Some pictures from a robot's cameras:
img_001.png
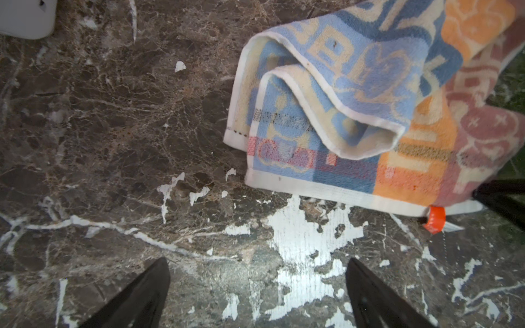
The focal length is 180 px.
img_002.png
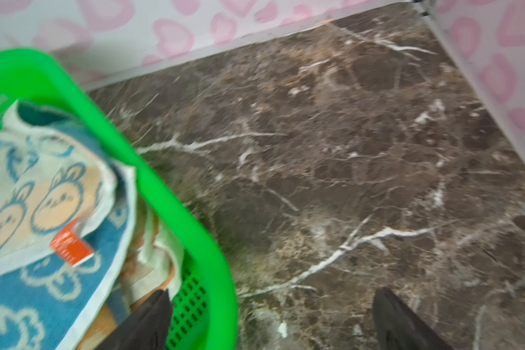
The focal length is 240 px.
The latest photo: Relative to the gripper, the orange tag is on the left.
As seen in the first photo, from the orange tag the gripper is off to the left.
